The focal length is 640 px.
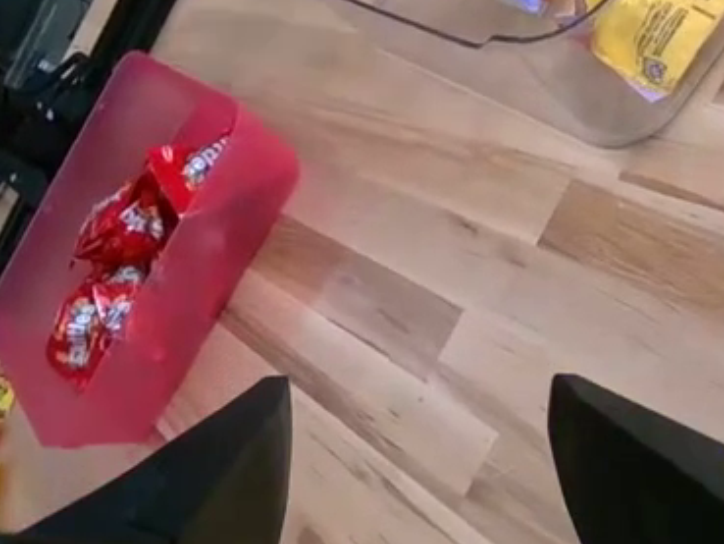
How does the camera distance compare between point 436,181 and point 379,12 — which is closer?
point 436,181

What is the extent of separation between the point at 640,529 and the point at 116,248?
44.1 cm

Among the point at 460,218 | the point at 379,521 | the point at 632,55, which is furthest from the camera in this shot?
the point at 460,218

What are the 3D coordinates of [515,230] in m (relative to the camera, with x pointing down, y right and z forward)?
(-0.021, 0.079, 0.327)

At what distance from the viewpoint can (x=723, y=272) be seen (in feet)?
0.862

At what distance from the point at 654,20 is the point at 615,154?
0.061m

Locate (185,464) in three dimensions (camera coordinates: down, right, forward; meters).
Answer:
(0.022, -0.020, 0.071)

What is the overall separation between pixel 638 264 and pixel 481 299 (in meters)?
0.078

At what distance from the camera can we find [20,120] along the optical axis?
1.895 ft

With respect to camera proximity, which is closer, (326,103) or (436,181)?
(436,181)

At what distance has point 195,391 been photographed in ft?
1.432

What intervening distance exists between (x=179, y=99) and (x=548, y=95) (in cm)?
31.5

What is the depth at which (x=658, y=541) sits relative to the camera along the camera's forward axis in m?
0.072

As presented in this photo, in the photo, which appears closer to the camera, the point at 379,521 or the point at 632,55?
the point at 632,55

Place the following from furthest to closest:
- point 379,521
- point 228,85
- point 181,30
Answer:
point 181,30 → point 228,85 → point 379,521

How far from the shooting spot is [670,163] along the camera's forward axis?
0.950 feet

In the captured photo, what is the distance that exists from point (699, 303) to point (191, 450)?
24.9cm

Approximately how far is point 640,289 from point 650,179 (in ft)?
0.173

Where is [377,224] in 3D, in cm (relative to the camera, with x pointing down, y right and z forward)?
(-2.8, 1.0, 38.4)

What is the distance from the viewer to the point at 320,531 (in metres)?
0.341

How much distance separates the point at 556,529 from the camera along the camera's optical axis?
0.270m

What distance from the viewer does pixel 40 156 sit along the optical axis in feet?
1.954

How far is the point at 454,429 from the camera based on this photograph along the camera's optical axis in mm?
313
